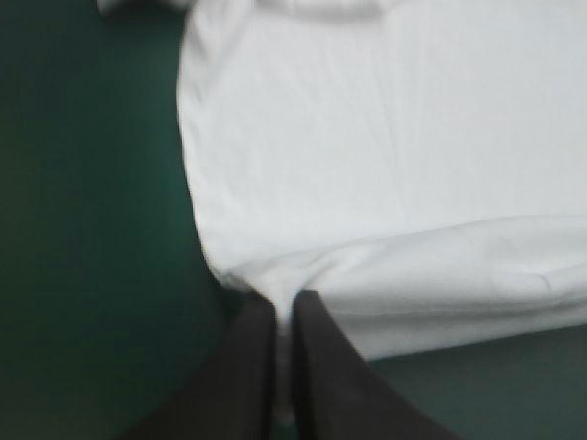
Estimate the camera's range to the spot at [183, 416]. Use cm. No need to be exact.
About 7 centimetres.
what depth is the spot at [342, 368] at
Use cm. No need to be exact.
Roughly 8 centimetres from the viewpoint.
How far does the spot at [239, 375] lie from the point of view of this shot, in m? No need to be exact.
0.08 metres or so.
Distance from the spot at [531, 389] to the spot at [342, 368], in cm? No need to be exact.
About 24 centimetres, straight-line.
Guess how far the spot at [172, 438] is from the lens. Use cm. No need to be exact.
I'd say 6 centimetres.
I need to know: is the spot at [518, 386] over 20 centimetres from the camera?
Yes.
